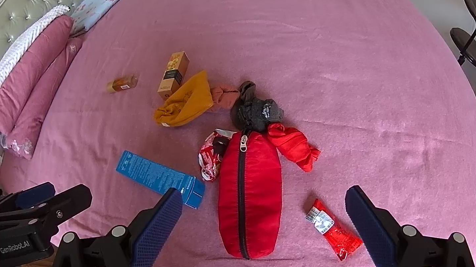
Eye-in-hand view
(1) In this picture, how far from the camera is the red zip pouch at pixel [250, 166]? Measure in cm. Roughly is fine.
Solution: I'd say 30cm.
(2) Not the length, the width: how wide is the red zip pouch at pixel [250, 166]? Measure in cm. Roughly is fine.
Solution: About 9cm, judging by the image.
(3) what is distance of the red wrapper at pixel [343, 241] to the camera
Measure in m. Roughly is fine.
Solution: Estimated at 0.25m.
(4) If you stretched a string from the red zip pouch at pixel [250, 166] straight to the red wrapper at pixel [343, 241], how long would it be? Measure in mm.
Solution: I'd say 181mm.
